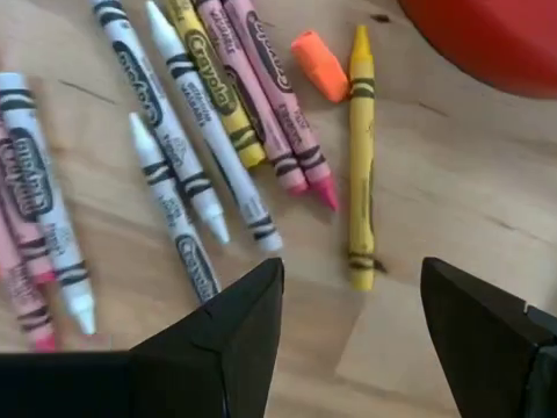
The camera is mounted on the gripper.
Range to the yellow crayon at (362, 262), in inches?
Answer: Approximately 5.4 in.
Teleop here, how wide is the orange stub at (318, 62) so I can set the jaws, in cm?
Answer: I'd say 1.1 cm.
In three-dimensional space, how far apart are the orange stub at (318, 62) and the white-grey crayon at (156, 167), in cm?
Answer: Best guess: 6.5 cm.
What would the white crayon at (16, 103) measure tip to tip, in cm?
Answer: 9.3 cm or so.
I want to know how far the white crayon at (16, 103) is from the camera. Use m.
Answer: Roughly 0.123 m from the viewpoint.
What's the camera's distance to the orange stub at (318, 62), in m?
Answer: Somewhere near 0.125 m.
